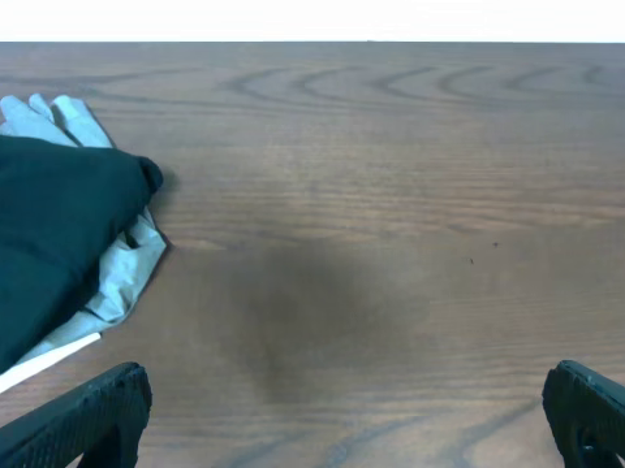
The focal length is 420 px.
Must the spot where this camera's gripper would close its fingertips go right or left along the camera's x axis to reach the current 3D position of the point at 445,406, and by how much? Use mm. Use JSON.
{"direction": "right", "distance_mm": 110}

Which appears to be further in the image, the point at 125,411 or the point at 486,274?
the point at 486,274

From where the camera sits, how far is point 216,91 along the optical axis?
0.57m

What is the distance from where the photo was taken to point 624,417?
0.07 metres

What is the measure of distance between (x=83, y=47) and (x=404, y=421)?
2.066 ft

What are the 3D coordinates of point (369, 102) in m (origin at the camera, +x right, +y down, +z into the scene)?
(0.077, -0.177, 0.564)

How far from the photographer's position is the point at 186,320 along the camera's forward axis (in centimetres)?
40.4

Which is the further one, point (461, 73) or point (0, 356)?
point (461, 73)

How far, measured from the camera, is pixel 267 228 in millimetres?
459

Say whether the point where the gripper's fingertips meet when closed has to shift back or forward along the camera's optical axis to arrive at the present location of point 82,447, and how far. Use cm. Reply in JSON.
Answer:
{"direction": "back", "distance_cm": 1.9}

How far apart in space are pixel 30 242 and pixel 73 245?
2.6cm

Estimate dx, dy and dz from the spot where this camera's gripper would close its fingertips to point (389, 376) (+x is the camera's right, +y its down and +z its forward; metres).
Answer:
(0.063, 0.095, 0.282)

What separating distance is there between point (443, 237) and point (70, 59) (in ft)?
1.79

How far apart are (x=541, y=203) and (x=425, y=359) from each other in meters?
0.25

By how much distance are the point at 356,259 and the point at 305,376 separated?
129 millimetres

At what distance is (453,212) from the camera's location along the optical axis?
0.47m

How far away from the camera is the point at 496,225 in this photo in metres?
0.46

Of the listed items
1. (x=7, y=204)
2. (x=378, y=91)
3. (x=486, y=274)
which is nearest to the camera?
(x=7, y=204)

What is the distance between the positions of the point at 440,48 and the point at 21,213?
0.57m

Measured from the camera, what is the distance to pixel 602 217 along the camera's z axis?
0.47 m

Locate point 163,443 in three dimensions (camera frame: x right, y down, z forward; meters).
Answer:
(-0.119, 0.169, 0.350)

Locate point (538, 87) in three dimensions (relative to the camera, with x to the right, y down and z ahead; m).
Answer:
(0.332, -0.215, 0.590)

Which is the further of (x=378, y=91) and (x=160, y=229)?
(x=378, y=91)

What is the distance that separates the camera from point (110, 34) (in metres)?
0.61

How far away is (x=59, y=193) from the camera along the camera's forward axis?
1.133 feet

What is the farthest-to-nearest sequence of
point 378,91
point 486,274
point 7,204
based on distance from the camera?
point 378,91 → point 486,274 → point 7,204

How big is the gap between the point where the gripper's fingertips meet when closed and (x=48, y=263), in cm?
29.3
